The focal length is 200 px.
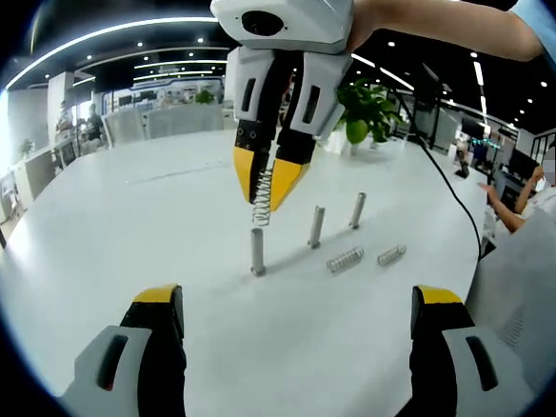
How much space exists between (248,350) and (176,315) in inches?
3.63

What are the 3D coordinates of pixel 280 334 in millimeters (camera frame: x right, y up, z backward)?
(0, -111, -153)

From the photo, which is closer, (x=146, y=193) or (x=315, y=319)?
(x=315, y=319)

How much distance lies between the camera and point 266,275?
21.5 cm

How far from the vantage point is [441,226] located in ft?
1.019

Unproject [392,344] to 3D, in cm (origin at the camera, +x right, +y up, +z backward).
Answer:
(10.4, -13.0, -13.4)

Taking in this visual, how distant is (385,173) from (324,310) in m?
0.522

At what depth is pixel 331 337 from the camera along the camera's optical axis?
150 mm

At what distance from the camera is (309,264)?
0.234 m

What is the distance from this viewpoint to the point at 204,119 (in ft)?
3.232

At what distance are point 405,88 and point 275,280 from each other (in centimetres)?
618.0

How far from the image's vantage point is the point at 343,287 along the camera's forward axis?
0.659 ft

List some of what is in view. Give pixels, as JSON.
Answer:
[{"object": "spring", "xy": [261, 204]}]

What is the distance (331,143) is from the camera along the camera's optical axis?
0.705m

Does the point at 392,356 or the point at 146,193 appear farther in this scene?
the point at 146,193

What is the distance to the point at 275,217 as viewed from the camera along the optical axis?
1.038 ft

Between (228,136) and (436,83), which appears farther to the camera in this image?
(436,83)

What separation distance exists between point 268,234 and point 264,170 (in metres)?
0.134
